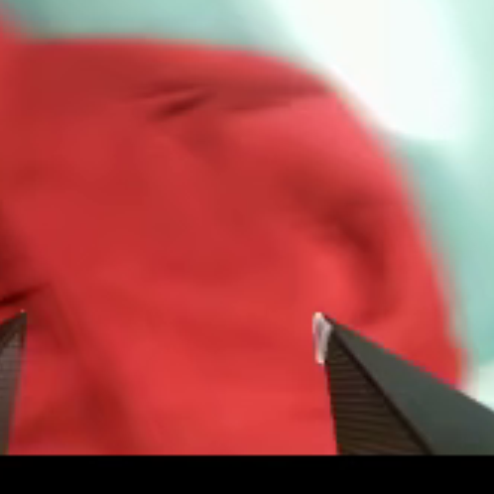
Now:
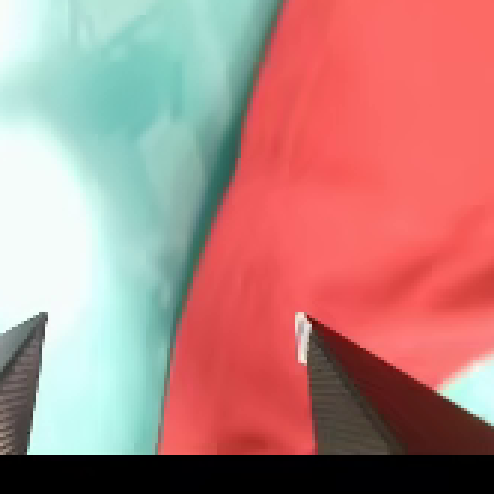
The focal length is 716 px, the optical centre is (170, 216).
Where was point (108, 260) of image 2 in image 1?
out of view
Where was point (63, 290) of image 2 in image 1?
out of view
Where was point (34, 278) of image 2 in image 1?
out of view
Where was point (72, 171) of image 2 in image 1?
out of view
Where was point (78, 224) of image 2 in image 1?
out of view
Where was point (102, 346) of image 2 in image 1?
out of view
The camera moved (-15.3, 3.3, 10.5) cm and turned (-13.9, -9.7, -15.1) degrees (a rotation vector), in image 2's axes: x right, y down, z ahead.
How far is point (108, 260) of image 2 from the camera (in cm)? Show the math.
In image 1: out of view, so can't triangulate
Estimated depth ≈ 27.4 cm
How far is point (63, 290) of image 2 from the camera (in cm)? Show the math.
In image 1: out of view, so can't triangulate
Estimated depth ≈ 27.6 cm
